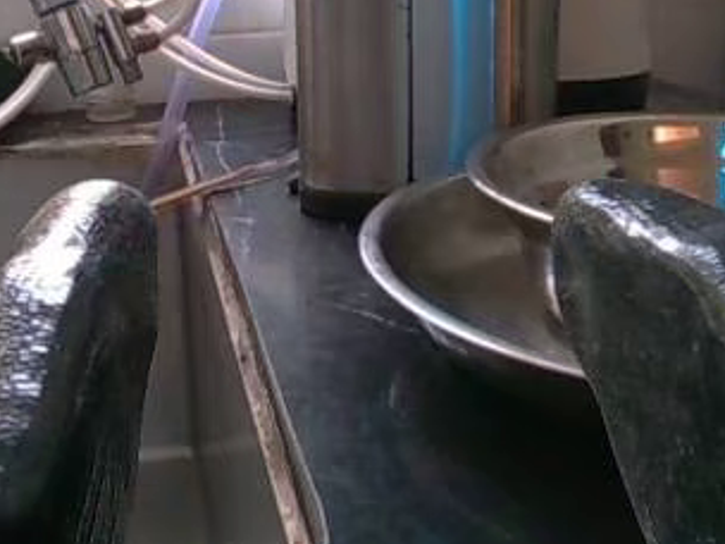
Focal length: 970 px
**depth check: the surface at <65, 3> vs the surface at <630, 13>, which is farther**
surface at <630, 13>

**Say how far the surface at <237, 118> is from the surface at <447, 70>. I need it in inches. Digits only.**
8.7

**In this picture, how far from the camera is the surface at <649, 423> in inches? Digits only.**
3.4

